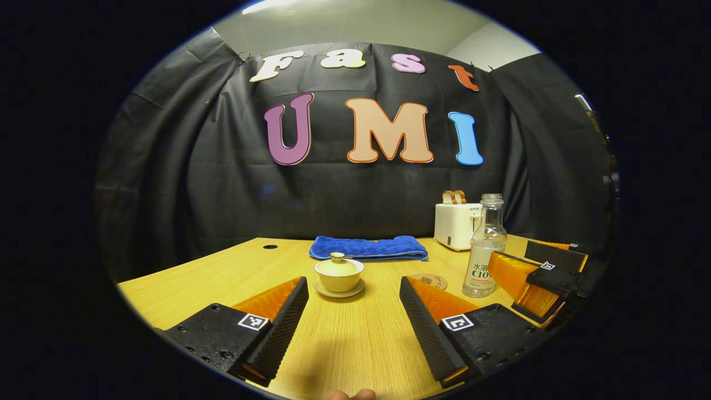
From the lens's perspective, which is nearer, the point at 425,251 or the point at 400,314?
the point at 400,314

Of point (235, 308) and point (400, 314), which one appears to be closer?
point (235, 308)

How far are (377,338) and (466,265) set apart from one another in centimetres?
32.1

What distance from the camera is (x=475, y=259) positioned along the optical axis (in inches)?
8.37

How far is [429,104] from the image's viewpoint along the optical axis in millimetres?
617

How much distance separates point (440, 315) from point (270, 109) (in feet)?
2.774

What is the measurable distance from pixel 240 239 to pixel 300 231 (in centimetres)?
29.0

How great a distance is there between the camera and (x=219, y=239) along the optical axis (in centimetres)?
58.5

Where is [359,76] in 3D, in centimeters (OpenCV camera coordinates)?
(-0.1, -63.5, 59.9)

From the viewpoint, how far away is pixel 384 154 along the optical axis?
62.6 cm

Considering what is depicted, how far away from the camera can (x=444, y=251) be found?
1.619 feet

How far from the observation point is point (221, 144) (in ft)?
1.856

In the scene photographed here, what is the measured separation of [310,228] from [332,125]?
17.99 inches

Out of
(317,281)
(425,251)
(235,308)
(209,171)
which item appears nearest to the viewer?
(235,308)

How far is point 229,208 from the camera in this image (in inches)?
24.13

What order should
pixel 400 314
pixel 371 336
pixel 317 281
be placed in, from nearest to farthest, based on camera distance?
pixel 371 336 < pixel 400 314 < pixel 317 281

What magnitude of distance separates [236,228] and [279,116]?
1.808ft

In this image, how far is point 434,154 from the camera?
2.091 ft

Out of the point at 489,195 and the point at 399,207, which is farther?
the point at 399,207

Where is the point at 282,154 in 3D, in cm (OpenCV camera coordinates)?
(-29.3, -21.2, 61.9)

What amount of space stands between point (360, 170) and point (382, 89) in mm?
417

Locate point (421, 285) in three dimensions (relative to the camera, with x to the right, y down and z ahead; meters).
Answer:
(0.050, 0.075, 0.125)

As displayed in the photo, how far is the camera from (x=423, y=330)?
2.94 inches
